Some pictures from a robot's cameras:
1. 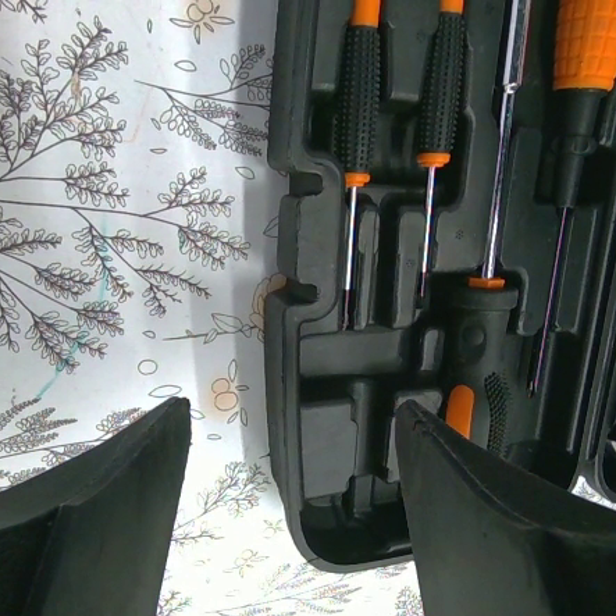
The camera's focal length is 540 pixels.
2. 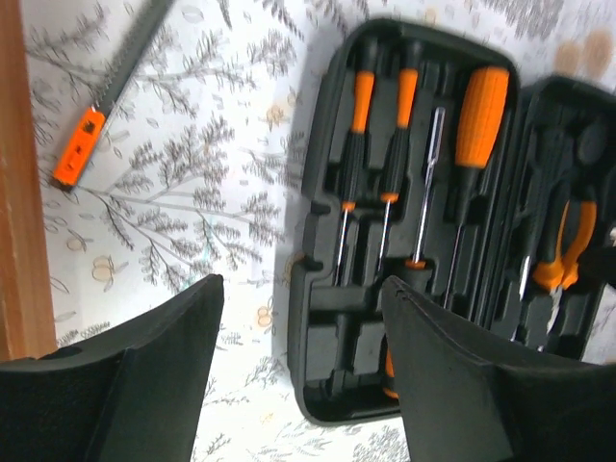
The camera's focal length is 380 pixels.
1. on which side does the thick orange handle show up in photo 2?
left
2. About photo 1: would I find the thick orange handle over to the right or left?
right
